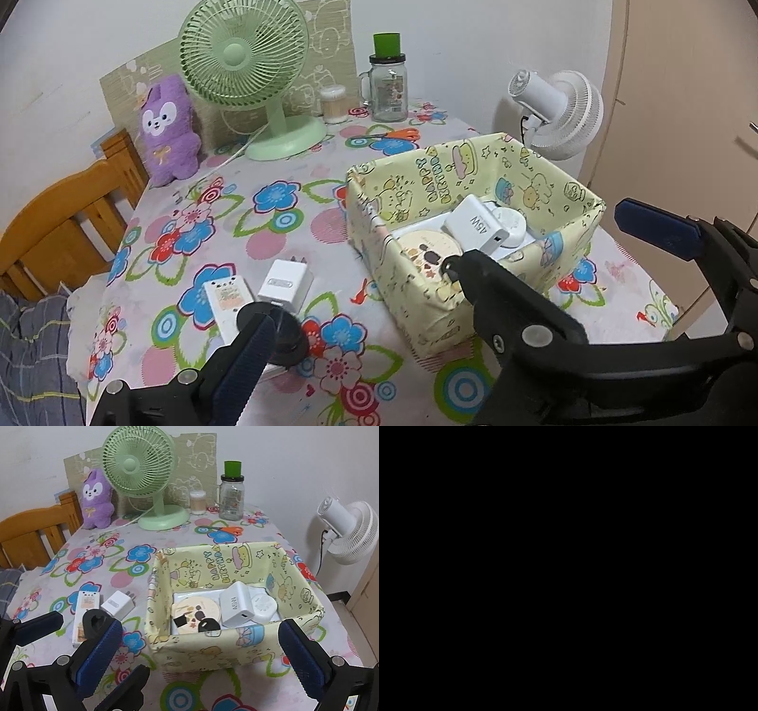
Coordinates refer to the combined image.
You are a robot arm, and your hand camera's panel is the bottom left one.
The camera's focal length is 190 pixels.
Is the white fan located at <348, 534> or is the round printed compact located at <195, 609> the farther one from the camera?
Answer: white fan
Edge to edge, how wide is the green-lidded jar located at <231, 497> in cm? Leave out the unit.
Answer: 7.7
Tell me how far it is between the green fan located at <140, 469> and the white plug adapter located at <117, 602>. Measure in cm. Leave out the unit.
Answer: 31.7
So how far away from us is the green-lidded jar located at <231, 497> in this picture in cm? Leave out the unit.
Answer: 53.8
